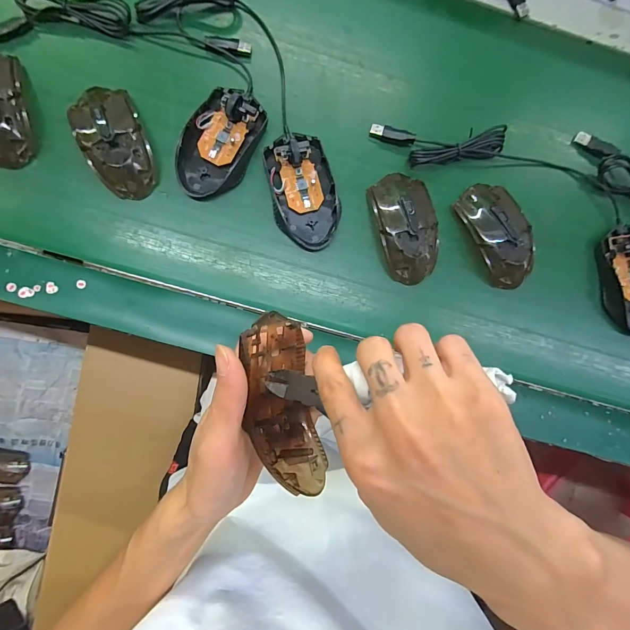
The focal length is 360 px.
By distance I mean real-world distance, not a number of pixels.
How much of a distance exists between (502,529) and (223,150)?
1.190 feet

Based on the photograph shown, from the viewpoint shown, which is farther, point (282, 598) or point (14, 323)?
point (14, 323)

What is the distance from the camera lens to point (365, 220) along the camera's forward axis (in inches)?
14.35

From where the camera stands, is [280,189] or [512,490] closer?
[512,490]

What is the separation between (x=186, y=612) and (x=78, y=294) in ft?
0.911

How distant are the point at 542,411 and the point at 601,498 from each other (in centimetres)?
109.4

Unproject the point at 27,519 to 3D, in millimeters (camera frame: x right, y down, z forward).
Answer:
(-535, 381, 667)

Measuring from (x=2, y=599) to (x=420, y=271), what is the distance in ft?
2.763

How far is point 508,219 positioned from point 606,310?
149 millimetres

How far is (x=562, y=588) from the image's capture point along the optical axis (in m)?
0.147

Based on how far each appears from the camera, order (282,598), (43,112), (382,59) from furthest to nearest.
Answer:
1. (382,59)
2. (43,112)
3. (282,598)

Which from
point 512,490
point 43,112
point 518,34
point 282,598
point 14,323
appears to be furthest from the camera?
point 14,323

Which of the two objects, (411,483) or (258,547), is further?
(258,547)

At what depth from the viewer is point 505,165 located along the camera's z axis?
0.389m

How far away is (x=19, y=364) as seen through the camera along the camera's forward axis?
0.683 meters

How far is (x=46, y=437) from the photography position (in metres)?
0.685

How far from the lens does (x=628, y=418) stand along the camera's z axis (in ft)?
1.243

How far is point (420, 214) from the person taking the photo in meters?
0.345

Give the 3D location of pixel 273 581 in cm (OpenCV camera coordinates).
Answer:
(-3.4, 21.9, 29.4)

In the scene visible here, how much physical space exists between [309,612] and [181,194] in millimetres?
377

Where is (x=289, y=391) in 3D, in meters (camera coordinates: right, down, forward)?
(-0.016, 0.049, 0.228)

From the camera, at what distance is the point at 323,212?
35.9 centimetres

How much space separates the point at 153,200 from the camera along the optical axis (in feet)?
1.150
